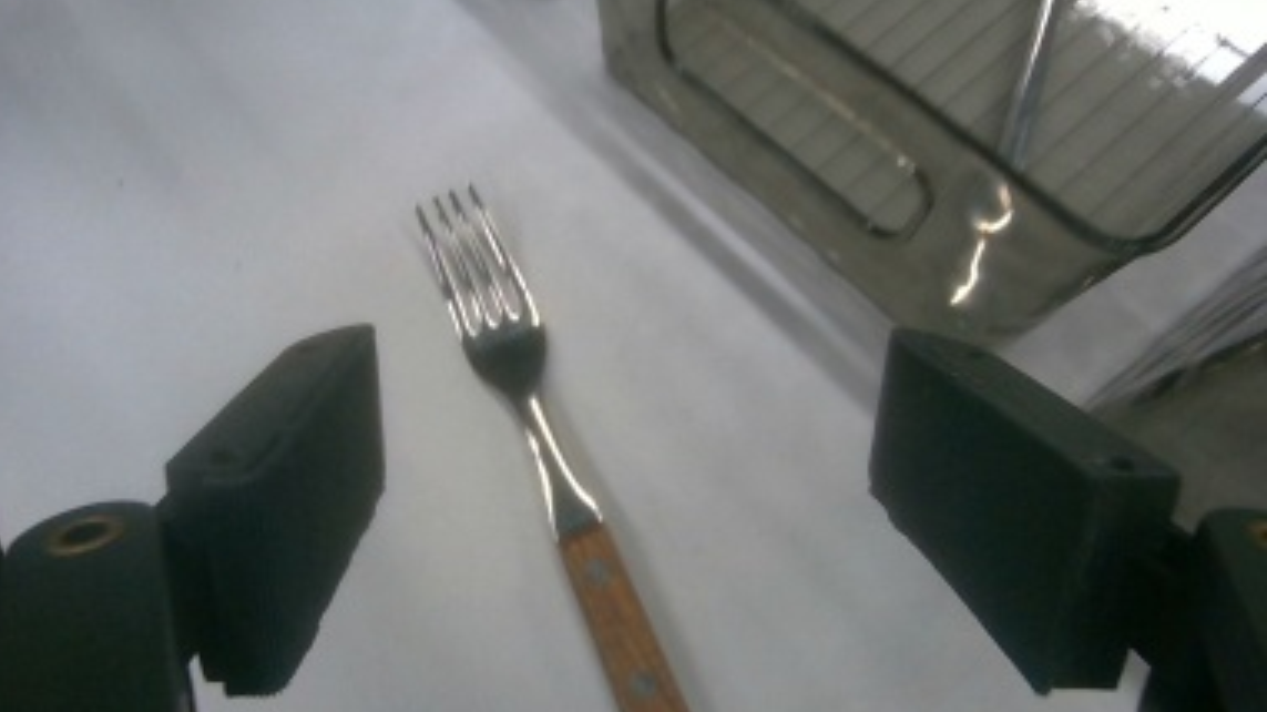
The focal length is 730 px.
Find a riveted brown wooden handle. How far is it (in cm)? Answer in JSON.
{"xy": [626, 643], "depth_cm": 17.3}
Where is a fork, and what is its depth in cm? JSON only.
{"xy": [490, 304], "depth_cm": 21.8}
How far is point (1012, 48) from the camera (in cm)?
22.5
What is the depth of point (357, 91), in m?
0.25
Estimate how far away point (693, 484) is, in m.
0.19
